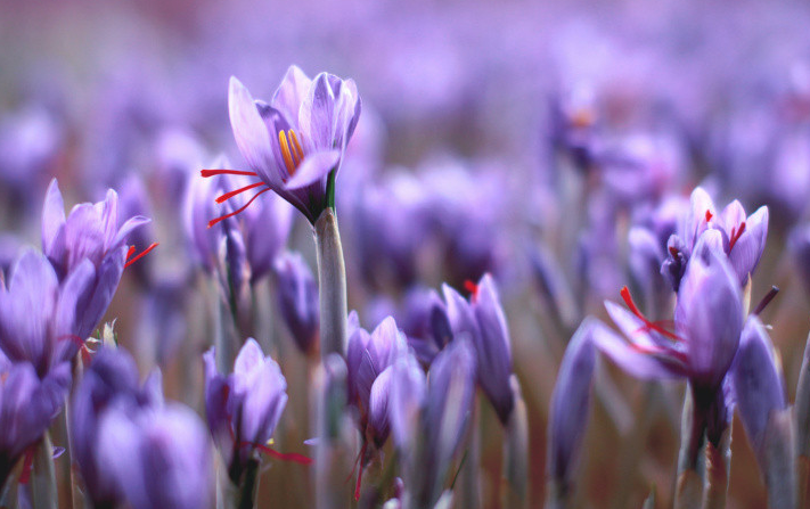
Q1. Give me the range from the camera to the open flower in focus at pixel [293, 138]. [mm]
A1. ~286 mm

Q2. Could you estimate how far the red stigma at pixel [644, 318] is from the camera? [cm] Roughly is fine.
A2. ~28 cm

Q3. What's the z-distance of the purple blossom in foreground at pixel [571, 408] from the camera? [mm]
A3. ~274 mm

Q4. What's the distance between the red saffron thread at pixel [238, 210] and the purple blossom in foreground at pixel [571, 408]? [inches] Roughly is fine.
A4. ~4 in

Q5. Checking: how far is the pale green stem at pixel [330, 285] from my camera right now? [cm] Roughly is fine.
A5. ~28 cm

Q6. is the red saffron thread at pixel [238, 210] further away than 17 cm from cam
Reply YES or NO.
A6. YES

